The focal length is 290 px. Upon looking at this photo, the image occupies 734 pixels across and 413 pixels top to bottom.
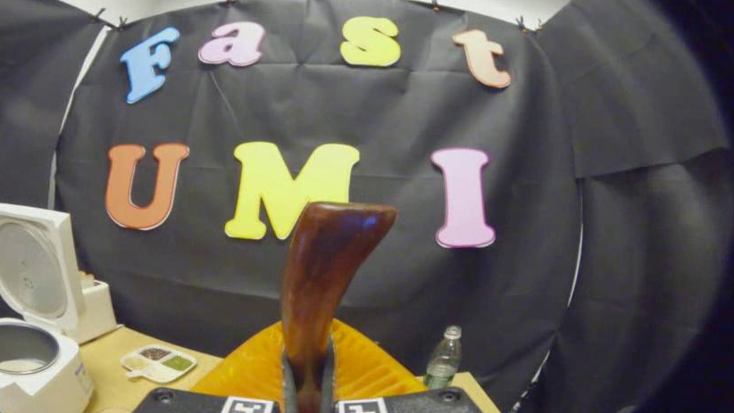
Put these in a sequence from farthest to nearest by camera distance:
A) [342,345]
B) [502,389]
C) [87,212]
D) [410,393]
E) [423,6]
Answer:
[423,6]
[502,389]
[87,212]
[342,345]
[410,393]

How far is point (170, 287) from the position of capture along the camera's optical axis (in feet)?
2.042

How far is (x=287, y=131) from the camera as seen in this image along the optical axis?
0.739m

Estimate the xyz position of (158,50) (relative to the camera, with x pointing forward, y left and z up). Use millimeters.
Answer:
(670, 698, 653)

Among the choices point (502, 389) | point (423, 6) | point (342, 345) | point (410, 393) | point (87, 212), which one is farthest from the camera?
point (423, 6)

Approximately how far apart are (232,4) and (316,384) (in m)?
1.219

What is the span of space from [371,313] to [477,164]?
1.714ft

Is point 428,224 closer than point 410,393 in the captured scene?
No

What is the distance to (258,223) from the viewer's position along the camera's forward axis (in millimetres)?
698

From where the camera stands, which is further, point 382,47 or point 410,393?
point 382,47

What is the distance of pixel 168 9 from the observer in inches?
26.80

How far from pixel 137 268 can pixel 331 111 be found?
0.762m

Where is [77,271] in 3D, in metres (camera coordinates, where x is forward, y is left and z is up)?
(0.252, 0.426, -0.117)

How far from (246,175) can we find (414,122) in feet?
1.602

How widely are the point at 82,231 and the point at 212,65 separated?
0.756 meters

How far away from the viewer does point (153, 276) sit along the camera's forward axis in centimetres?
61.5

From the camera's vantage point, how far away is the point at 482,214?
2.366ft

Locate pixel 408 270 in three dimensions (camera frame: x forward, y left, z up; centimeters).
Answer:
(70.1, -10.9, -18.1)

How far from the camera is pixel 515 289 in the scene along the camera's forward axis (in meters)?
0.730

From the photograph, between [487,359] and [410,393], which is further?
[487,359]

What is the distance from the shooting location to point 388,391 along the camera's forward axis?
0.242 ft

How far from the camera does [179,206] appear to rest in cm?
66.3

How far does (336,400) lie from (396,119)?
78.2 centimetres
